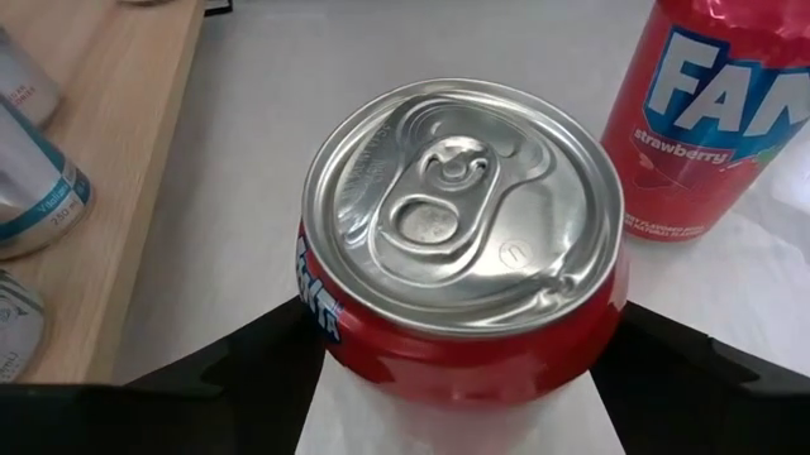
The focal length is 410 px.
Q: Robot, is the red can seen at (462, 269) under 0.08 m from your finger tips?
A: yes
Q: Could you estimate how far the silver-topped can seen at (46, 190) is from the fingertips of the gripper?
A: Around 0.168 m, I'd say.
